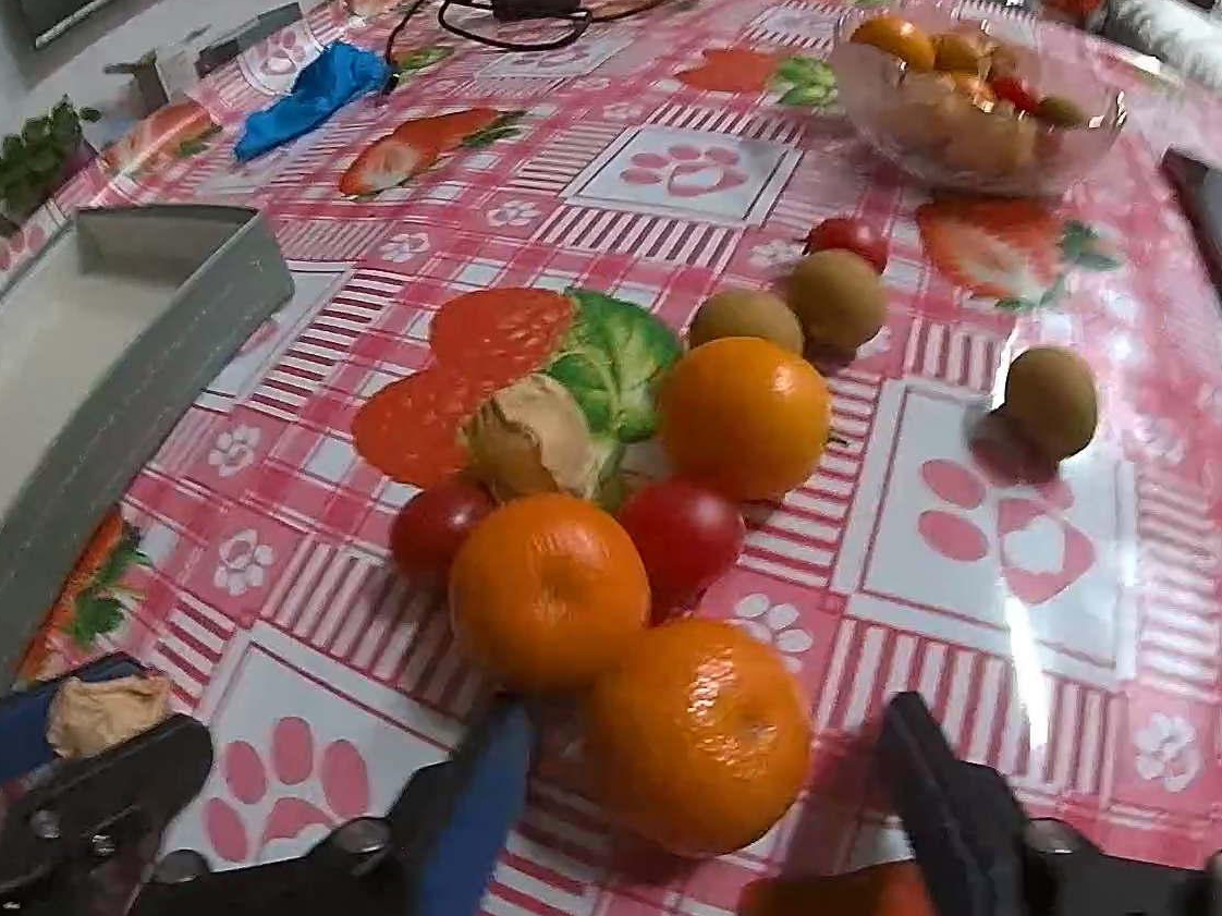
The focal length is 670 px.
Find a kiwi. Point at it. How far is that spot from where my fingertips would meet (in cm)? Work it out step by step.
Where the fingertips would meet: pixel (711, 713), depth: about 12.9 cm
Kiwi: pixel (731, 313), depth: about 15.0 cm
Ahead = object depth - fingertip depth = 15.0 - 12.9 = 2.1 cm
Right of the fingertips: about 0.5 cm
Down from the fingertips: about -8.6 cm
Total distance = sqrt(ahead^2 + right^2 + down^2) = sqrt(2.1^2 + 0.5^2 + (-8.6)^2) = 8.9 cm
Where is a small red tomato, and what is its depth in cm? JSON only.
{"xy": [852, 234], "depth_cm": 17.5}
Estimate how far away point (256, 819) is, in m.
0.107
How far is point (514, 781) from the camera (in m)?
0.099
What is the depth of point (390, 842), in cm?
7.0
